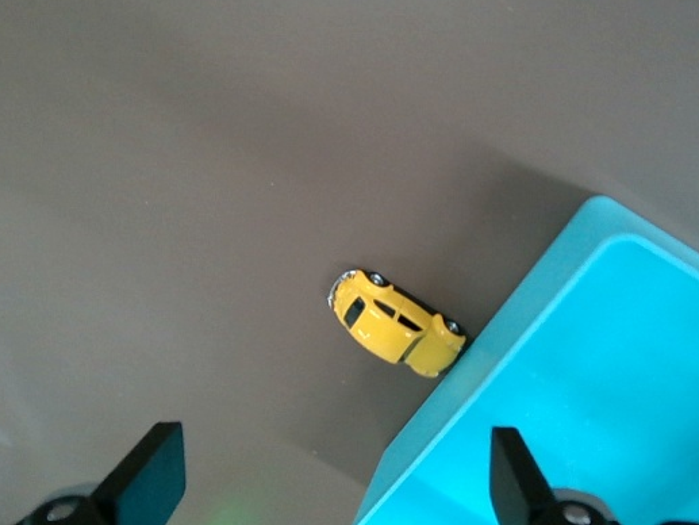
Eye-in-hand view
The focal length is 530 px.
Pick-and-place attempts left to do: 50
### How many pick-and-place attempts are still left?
There are 50 pick-and-place attempts left.

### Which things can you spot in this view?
A yellow toy car, a blue bin and gripper fingers

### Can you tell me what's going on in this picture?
A small yellow toy car sits on a plain grey-brown surface beside a bright blue bin, with two dark gripper fingers at the bottom edge.

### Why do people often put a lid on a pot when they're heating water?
A lid traps heat and steam, so the water boils sooner.

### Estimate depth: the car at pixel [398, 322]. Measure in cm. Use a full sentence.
Measured from the camera, the car at pixel [398, 322] is 38.3 cm away.

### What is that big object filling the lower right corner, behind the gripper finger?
A bright blue plastic bin

